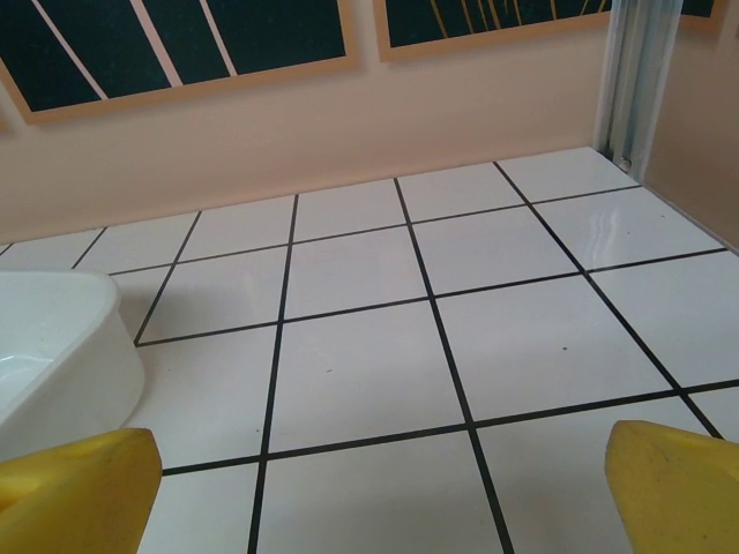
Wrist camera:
Of the pair the point at (x=635, y=51) and the point at (x=331, y=269), the one farther out is the point at (x=635, y=51).
The vector from the white tray located at (x=58, y=335) to the point at (x=62, y=216) has a length of 26.9 centimeters.
Out of the white tray located at (x=58, y=335) and the point at (x=62, y=216), the one further from the camera is the point at (x=62, y=216).
Measured in 3D, the distance from the point at (x=169, y=128) to the point at (x=228, y=202) is 9.2 centimeters.
Seen from the camera, the point at (x=228, y=202) lies at a depth of 49.8 centimeters.
Of the point at (x=286, y=320) and the point at (x=169, y=128), the one nearer the lens is the point at (x=286, y=320).
The z-distance from the camera to the point at (x=275, y=332) is 29.1 centimeters.
The point at (x=331, y=269) lies at a distance from the point at (x=275, y=332) of about 7.3 centimeters.
